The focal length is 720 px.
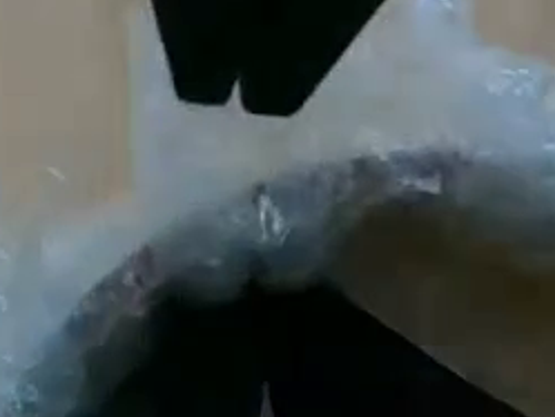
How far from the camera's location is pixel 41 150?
11.7 centimetres

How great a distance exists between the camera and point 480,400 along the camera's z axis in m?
0.067

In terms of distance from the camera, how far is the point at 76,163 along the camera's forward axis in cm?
11.8

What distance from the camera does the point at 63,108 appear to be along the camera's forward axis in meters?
0.116

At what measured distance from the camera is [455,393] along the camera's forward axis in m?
0.068

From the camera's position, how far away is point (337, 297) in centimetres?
9.2

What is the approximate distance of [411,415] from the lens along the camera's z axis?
2.50 inches
